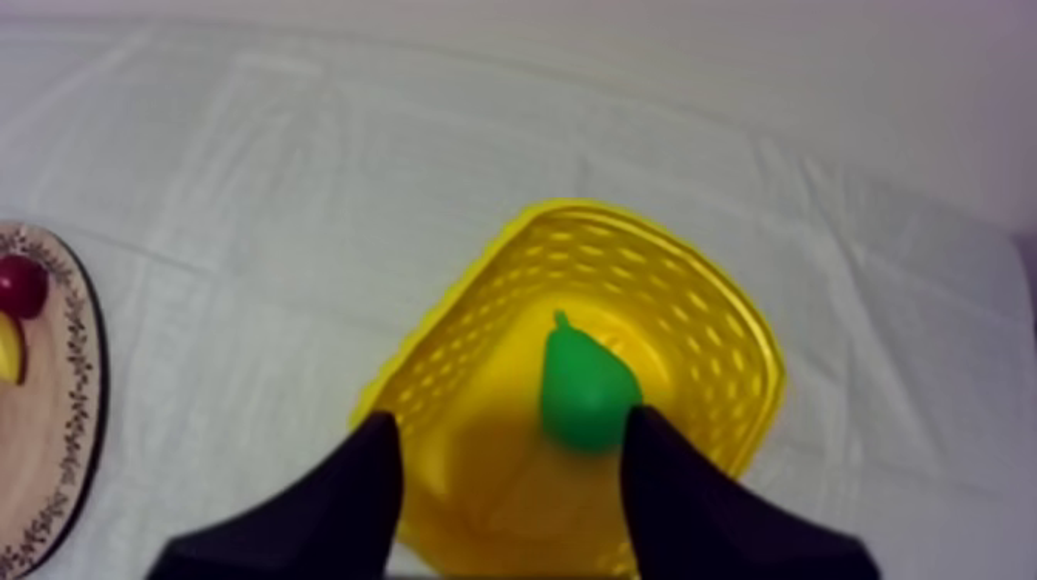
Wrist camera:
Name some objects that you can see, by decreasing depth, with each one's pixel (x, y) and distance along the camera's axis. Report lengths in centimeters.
yellow plastic basket: [486, 492]; 34.7 cm
patterned plate: [53, 423]; 31.8 cm

